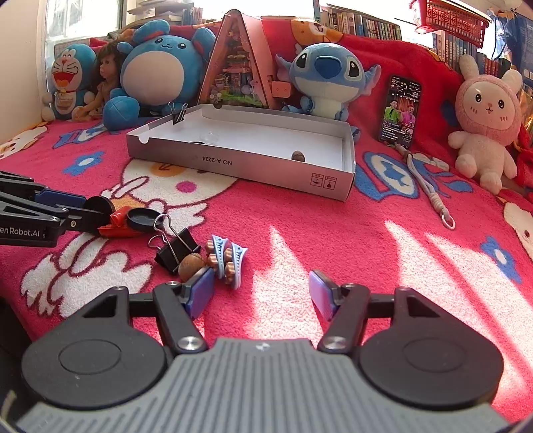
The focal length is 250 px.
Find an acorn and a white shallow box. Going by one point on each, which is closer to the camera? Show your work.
Acorn: at (190, 263), depth ≈ 16.2 cm
White shallow box: at (266, 168), depth ≈ 26.1 cm
Comparison: 16.2 < 26.1
Closer: acorn
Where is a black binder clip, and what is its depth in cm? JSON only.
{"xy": [176, 248], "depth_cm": 17.6}
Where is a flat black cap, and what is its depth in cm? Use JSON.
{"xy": [143, 218], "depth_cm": 19.3}
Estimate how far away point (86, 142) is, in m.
0.37
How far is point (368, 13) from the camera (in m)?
0.42
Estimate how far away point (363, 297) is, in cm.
8.0
